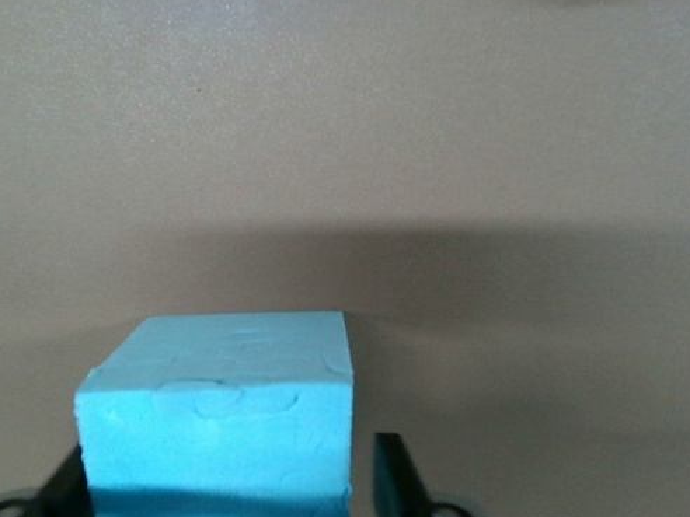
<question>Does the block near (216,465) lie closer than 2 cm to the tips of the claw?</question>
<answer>no</answer>
